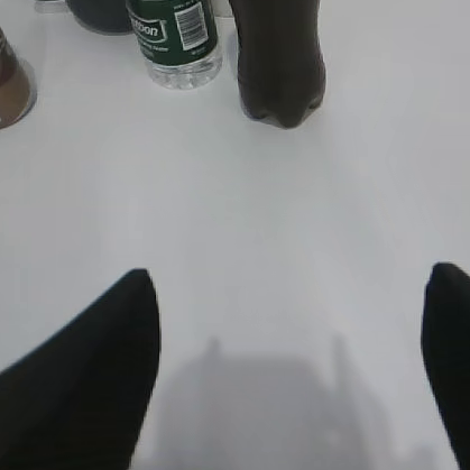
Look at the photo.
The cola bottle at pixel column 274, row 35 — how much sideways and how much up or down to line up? left 0.7 cm / up 2.5 cm
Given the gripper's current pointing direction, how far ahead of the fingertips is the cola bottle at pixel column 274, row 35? 22.6 cm
